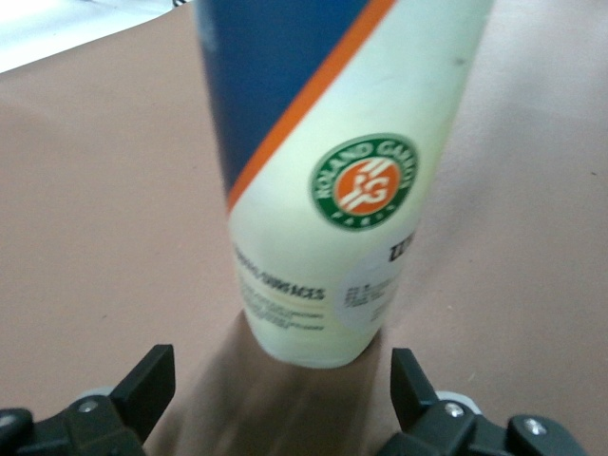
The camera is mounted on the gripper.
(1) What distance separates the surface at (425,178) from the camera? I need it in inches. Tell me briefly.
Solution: Close to 4.2 inches.
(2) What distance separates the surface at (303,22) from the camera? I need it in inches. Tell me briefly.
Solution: Close to 2.7 inches.
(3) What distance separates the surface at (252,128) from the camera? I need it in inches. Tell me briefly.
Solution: Close to 3.5 inches.
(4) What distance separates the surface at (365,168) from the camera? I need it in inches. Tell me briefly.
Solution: Close to 3.5 inches.
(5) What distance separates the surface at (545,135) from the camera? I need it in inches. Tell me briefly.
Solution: Close to 13.0 inches.
